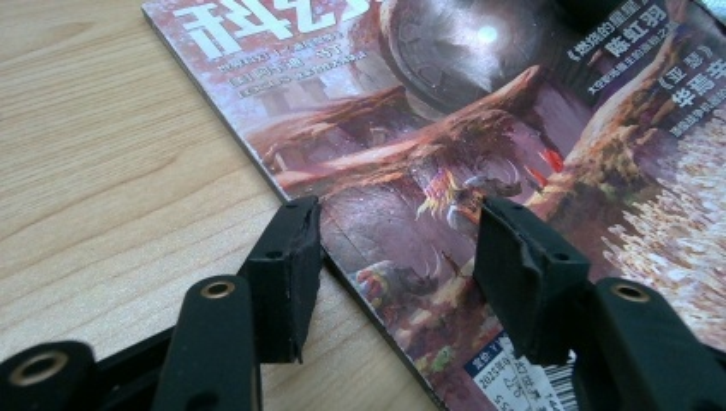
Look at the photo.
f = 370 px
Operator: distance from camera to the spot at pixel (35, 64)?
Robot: ~5.6 inches
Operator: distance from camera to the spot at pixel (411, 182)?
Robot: ~4.9 inches
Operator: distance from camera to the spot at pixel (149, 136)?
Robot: ~5.1 inches
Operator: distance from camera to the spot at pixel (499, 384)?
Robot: ~3.7 inches
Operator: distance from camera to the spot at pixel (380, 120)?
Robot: ~5.5 inches
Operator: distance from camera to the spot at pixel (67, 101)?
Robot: ~5.3 inches
